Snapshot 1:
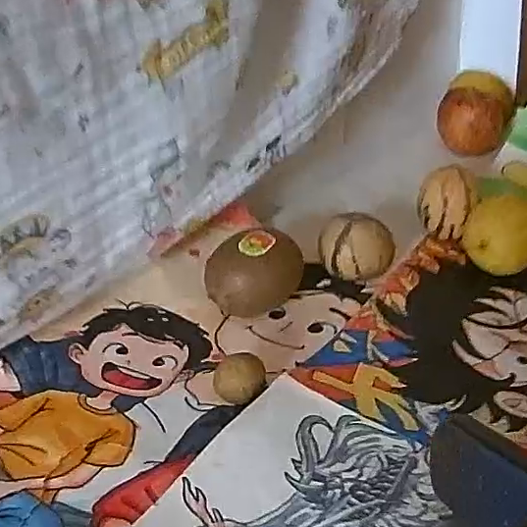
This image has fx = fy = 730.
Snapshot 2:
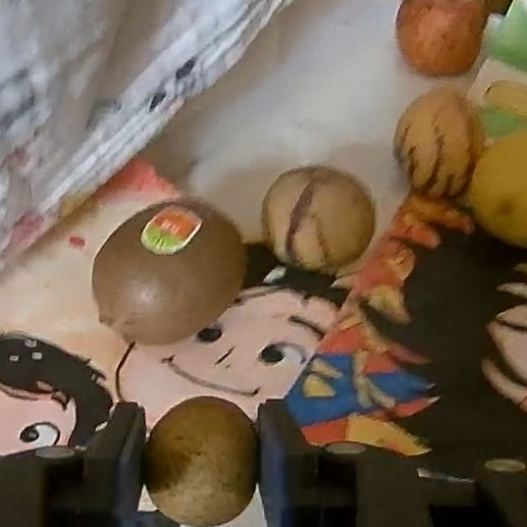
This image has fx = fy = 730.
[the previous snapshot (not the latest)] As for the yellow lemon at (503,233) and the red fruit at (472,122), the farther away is the red fruit.
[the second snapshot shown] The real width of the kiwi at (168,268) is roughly 61 millimetres.
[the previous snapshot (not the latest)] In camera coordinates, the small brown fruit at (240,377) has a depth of 374 millimetres.
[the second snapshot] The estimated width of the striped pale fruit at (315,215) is 50 millimetres.
